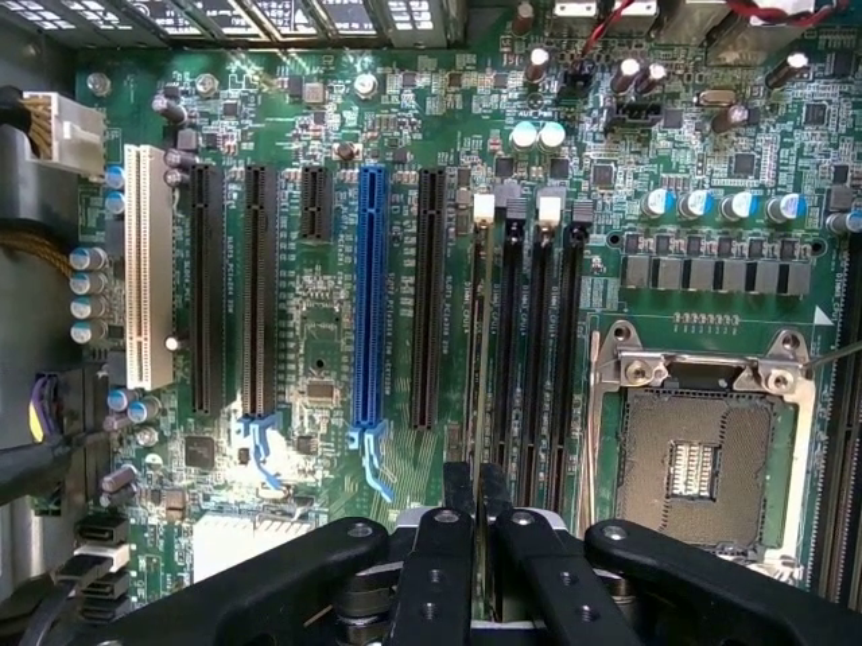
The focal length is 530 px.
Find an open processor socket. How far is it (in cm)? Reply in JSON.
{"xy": [701, 459], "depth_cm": 18.4}
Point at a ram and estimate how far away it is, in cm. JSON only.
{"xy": [478, 350], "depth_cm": 18.7}
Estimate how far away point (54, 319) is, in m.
0.19
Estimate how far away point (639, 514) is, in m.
0.19
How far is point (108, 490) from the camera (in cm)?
19.4
